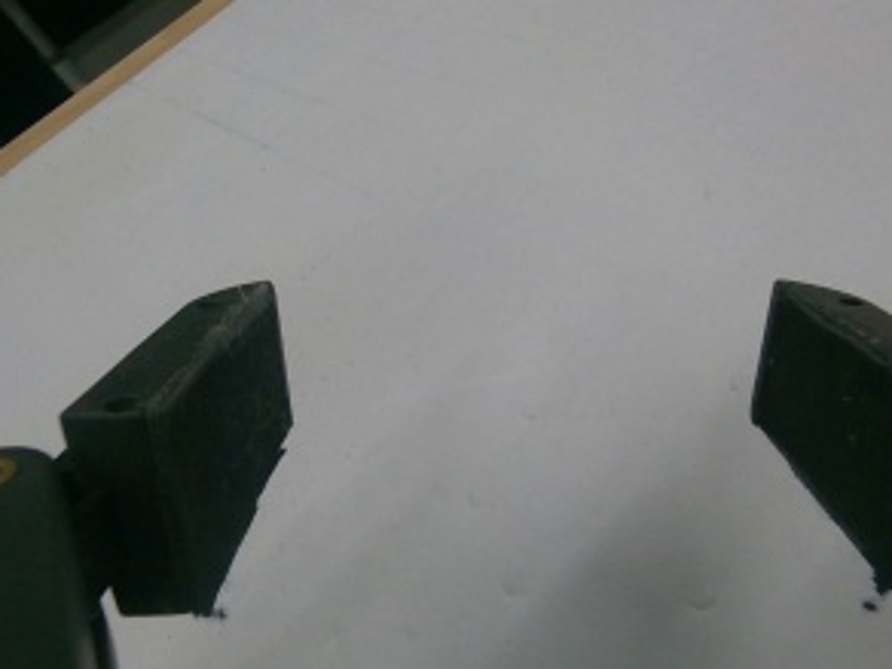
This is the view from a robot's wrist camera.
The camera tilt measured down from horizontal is 46°.
